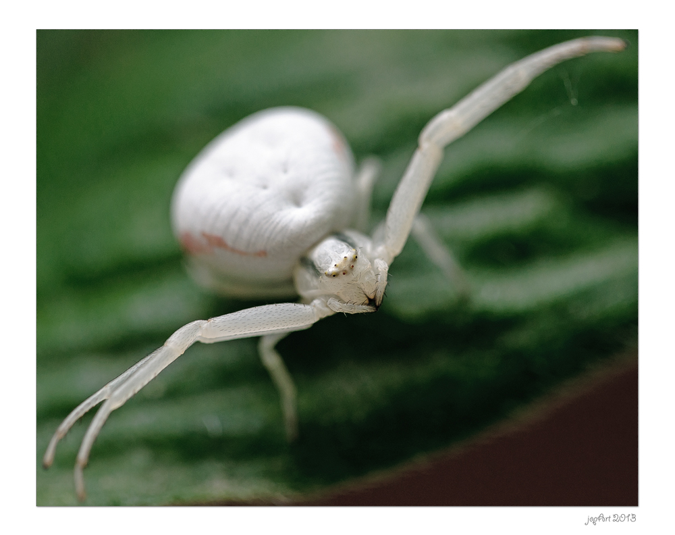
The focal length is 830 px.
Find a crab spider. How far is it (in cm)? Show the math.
Pixel: (302, 232)
Edges: (43, 459), (606, 37)
Size in the image = sqrt((606 - 43)^2 + (459 - 37)^2) = 704 px
Physical size: about 2.3 cm
Distance from the camera = focal length * physical size / size in the image = 830 * 2.3 / 704 = 2.7 cm
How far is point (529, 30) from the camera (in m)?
0.031
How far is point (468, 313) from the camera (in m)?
0.029
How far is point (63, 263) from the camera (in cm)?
3.3
